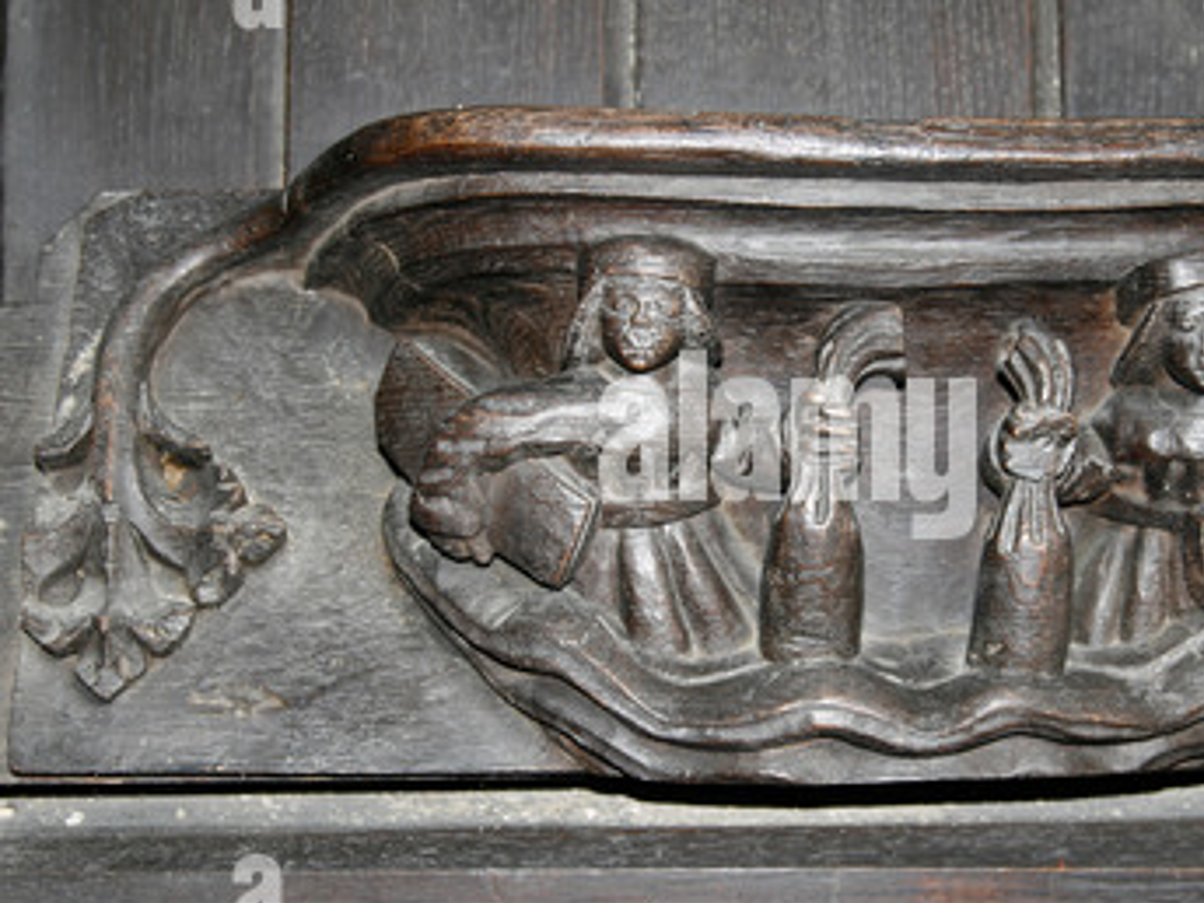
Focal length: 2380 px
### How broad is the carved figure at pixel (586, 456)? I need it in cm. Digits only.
11.2

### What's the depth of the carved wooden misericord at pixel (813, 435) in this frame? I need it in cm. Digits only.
78.3

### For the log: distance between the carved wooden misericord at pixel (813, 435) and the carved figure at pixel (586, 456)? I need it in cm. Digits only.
7.6

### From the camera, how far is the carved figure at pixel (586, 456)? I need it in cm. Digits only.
79.0

